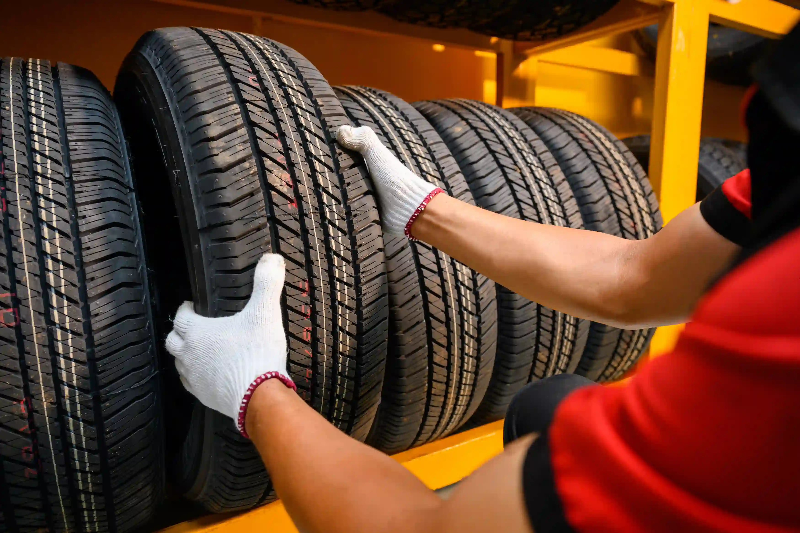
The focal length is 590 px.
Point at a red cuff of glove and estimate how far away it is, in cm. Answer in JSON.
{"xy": [250, 395], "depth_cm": 60.6}
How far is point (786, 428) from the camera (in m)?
0.303
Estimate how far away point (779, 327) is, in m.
0.304
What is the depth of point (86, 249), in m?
0.638
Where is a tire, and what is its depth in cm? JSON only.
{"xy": [242, 212], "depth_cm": 64.6}
